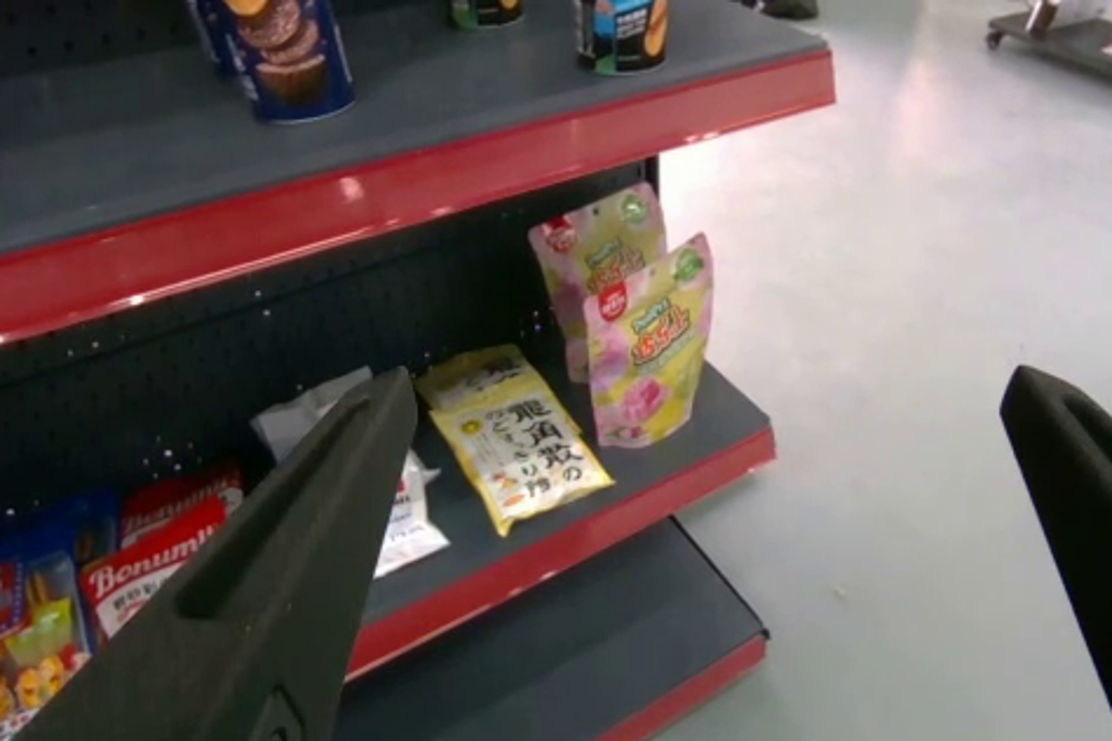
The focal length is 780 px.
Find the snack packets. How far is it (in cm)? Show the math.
Location: (512, 434)
Edges: (469, 478), (570, 419)
Size in pixels = √((570 − 469)² + (478 − 419)²) = 117 px
Real size ≈ 12.8 cm
Distance = focal length × real size / size in pixels = 780 × 12.8 / 117 = 85.3 cm
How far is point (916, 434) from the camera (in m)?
1.542
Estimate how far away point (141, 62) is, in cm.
59.1
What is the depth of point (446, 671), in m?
1.110
